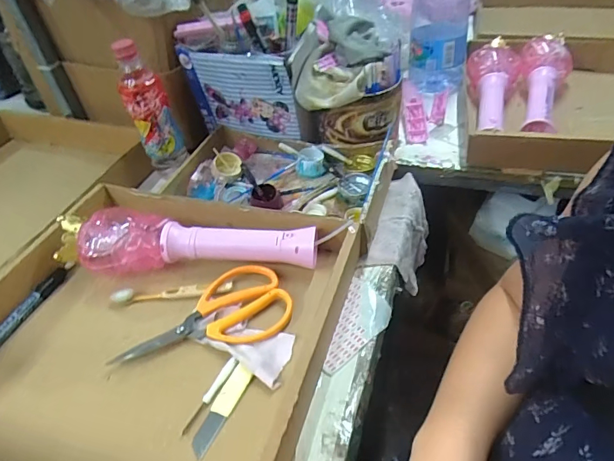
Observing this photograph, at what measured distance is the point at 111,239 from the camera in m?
0.50

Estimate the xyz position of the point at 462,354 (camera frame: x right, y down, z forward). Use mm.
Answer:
(130, 104, 359)

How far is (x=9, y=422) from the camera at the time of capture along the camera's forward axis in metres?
0.40

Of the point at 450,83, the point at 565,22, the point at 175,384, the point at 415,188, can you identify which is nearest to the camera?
the point at 175,384

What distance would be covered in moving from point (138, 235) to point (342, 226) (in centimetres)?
24.0

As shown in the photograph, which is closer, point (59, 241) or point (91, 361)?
point (91, 361)

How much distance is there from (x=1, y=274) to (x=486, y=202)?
2.560ft

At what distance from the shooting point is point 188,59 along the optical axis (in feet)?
2.03

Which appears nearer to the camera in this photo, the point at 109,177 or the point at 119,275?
the point at 119,275

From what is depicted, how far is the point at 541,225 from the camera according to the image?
0.23 meters

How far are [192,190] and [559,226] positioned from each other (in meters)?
0.50

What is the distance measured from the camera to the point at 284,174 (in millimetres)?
656

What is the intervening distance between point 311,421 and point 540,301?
230 mm

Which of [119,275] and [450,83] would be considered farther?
[450,83]

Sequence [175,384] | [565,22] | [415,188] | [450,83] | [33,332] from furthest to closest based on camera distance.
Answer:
[565,22] → [450,83] → [415,188] → [33,332] → [175,384]

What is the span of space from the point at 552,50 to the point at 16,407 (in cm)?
94.7

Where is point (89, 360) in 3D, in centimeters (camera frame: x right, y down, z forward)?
(-22.7, 13.6, 44.8)

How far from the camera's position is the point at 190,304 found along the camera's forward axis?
492 millimetres

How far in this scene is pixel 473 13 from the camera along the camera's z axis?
1065 mm

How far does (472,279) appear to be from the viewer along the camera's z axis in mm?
832

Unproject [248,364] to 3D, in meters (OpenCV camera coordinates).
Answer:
(-0.056, 0.130, 0.415)

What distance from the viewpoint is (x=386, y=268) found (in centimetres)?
51.4

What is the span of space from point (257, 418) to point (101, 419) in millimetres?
148
